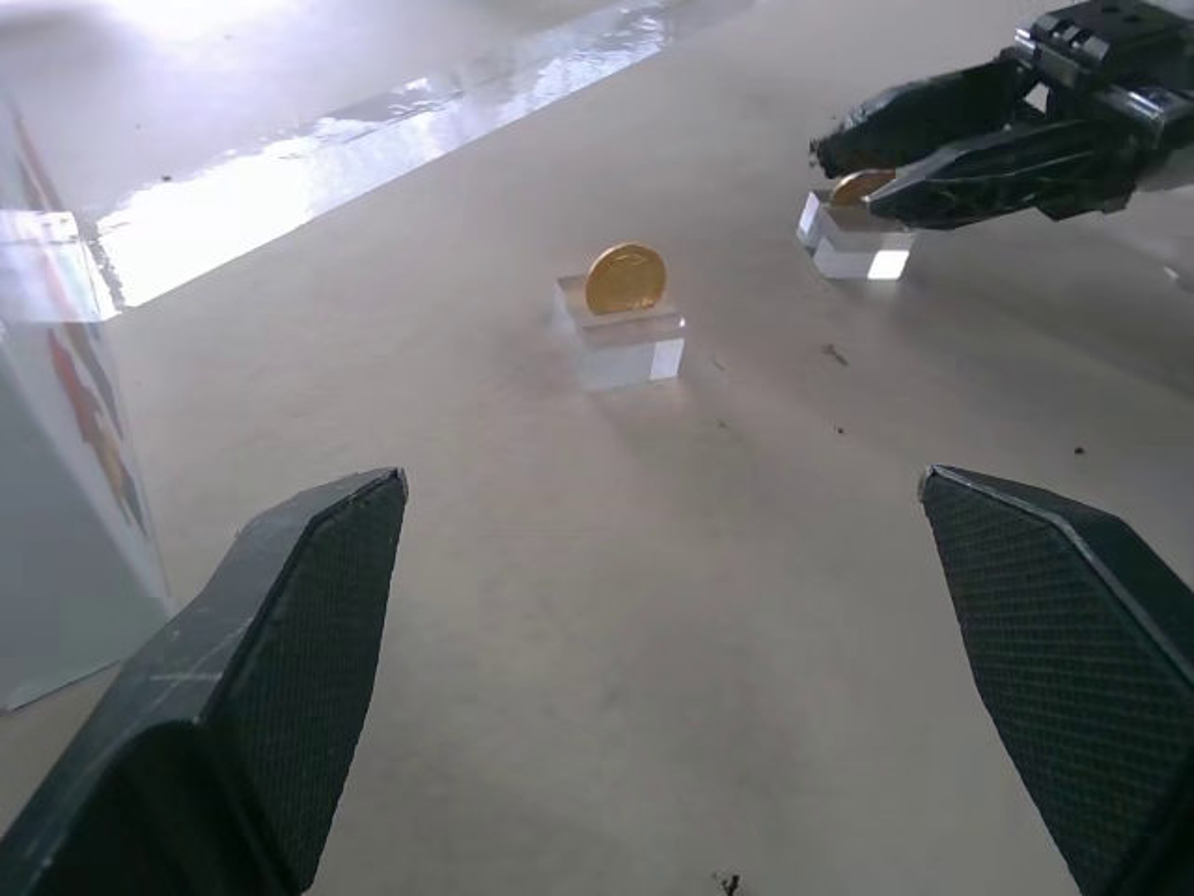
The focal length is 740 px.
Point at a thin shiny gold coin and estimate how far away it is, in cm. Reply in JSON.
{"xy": [627, 279], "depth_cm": 21.3}
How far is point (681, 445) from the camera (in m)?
0.190
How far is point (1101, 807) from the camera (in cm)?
6.5
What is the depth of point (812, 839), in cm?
12.6
